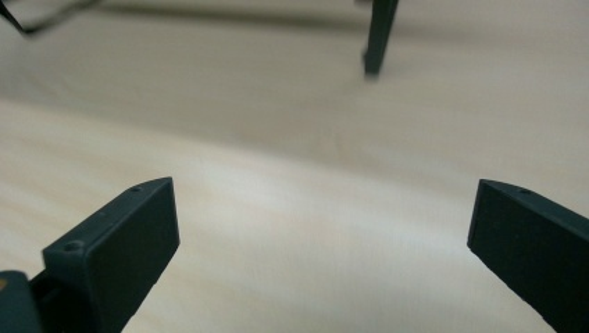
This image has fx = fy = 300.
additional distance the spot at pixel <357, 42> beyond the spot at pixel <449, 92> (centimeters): 6.6
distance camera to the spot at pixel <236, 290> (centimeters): 16.5
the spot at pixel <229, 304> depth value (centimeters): 16.0
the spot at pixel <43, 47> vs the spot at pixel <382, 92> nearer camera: spot at pixel <382, 92>
